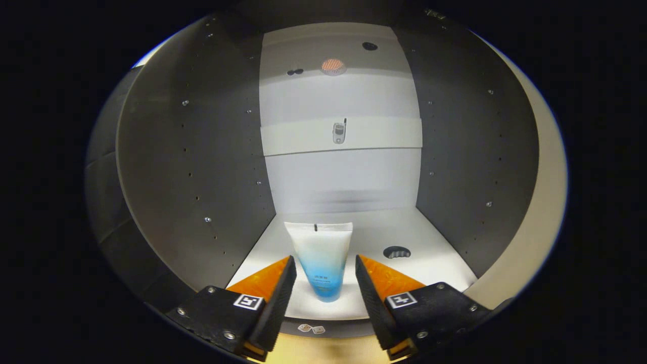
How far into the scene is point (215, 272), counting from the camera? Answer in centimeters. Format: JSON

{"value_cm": 15.2}

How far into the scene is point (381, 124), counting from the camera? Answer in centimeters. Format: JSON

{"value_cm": 30.0}

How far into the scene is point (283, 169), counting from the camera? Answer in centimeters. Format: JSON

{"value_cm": 34.8}

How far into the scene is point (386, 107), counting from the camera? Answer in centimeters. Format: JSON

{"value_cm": 28.6}

